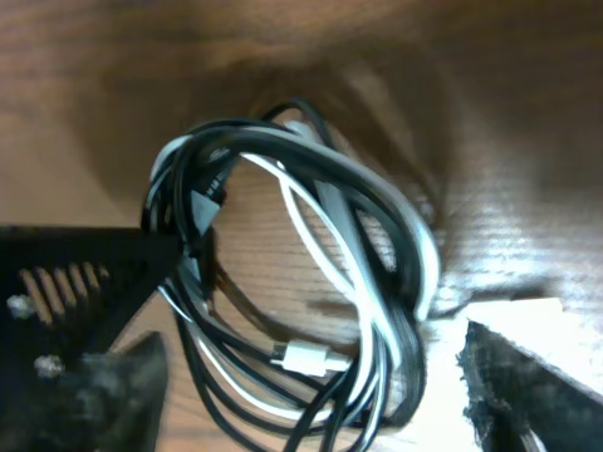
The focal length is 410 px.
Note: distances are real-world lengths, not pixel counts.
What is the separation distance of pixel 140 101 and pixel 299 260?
0.344 ft

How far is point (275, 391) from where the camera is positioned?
7.24 inches

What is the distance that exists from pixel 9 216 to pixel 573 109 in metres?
0.322

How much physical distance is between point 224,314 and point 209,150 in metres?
0.087

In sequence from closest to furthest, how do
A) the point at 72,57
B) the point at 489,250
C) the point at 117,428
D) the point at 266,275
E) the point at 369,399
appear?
the point at 117,428
the point at 489,250
the point at 369,399
the point at 266,275
the point at 72,57

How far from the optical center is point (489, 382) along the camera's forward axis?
3.24 inches

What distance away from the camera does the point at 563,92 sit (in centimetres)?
10.9

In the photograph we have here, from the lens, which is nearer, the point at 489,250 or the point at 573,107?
the point at 573,107

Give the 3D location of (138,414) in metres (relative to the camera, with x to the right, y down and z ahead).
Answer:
(-0.033, 0.039, 0.083)

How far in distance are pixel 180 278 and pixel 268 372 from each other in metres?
0.059

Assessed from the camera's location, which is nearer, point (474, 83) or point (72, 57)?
point (474, 83)

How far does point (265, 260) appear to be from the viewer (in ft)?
0.577

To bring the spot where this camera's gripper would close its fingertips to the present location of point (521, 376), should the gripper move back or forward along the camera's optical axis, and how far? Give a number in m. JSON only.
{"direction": "back", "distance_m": 0.025}

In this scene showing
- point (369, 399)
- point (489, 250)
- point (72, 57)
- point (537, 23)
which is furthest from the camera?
point (72, 57)

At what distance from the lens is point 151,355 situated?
8.9 centimetres

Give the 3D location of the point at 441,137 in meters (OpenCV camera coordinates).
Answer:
(0.044, -0.028, 0.127)

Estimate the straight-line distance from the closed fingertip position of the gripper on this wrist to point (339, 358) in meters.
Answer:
0.076

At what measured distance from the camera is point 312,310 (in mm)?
171

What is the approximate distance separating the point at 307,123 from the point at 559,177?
0.081 metres

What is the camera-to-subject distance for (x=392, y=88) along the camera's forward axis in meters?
0.131

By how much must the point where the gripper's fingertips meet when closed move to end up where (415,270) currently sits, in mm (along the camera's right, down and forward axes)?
(36, -20, 37)

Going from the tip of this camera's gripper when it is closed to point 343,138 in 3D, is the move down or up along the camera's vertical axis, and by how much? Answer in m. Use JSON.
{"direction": "up", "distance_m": 0.065}

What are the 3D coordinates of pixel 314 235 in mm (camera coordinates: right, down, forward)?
(5, 4, 158)

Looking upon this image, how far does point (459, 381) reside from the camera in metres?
0.146

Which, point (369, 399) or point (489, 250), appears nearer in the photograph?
point (489, 250)

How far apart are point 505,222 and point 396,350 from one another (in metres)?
0.055

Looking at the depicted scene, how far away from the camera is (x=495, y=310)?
0.436 feet
